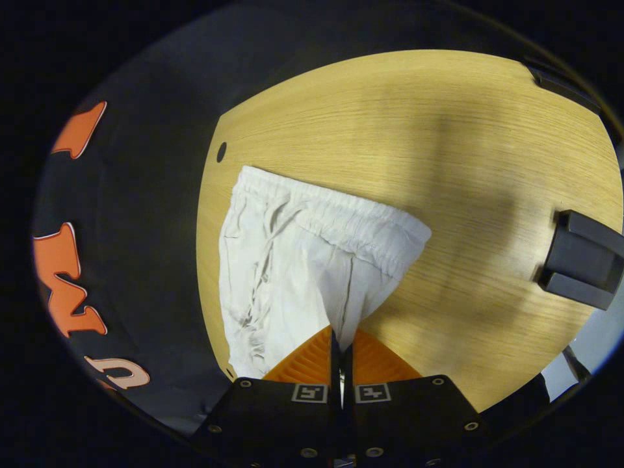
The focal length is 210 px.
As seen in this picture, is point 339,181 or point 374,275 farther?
point 339,181

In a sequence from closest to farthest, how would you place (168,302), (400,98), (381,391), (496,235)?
(381,391) < (496,235) < (400,98) < (168,302)

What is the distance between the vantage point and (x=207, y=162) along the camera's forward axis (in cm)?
50.4

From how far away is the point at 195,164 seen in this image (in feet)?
1.61

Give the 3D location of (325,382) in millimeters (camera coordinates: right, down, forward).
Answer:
(4, 76, 71)

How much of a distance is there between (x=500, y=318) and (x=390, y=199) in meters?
0.14

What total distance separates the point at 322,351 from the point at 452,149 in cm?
18.0

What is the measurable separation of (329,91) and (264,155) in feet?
0.47

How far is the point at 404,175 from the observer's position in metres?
0.15

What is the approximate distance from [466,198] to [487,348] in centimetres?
13.5

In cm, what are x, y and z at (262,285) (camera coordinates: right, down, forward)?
(-6.7, 7.6, 26.4)

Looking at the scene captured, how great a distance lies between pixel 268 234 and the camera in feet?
0.80

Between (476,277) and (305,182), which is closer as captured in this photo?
(476,277)

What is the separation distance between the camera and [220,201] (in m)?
0.41

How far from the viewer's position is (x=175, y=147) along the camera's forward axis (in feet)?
1.36

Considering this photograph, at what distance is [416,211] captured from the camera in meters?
0.14

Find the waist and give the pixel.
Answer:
(337,214)

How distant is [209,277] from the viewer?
1.572ft

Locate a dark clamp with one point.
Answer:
(584,259)
